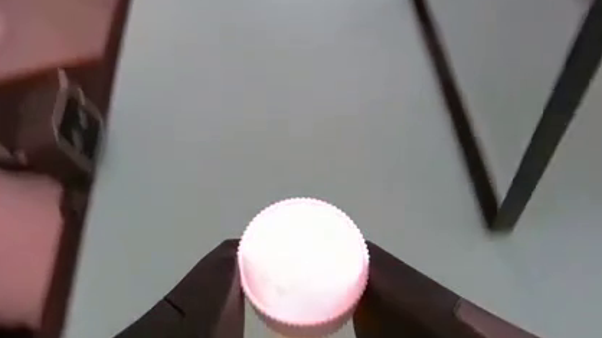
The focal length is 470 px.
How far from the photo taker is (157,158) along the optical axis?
29.8cm

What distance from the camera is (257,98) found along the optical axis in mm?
316

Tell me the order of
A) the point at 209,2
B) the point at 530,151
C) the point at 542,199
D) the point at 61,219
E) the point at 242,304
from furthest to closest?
1. the point at 209,2
2. the point at 61,219
3. the point at 542,199
4. the point at 530,151
5. the point at 242,304

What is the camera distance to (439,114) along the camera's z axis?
28.8 centimetres

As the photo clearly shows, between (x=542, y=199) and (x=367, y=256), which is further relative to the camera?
(x=542, y=199)

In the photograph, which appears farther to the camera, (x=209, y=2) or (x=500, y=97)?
(x=209, y=2)

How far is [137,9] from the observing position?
395 mm

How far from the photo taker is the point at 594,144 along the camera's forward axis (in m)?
0.262

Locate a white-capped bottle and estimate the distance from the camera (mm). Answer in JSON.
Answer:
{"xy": [301, 261], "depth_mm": 90}

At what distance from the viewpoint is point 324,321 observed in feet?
0.281

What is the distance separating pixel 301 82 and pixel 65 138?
15.4cm

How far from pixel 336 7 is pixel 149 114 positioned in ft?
0.528

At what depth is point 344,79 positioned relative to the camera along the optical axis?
0.316 meters

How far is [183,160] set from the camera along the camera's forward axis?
0.963ft

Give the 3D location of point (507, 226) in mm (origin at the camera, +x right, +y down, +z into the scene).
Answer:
(101, 29, 238)

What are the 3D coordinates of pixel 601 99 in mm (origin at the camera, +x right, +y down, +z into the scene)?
(169, -39, 279)

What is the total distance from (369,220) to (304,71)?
0.125 m

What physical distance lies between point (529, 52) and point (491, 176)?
0.328 ft
